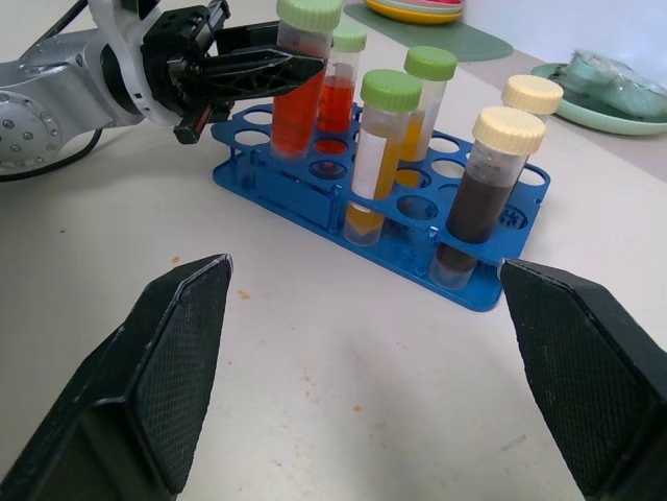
- estimated depth of the blue rack at pixel (417, 214): 11.0 inches
- the surface at (601, 129) range from camera: 20.2 inches
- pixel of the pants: not in this picture
- distance the surface at (45, 103) to the surface at (456, 344): 11.7 inches
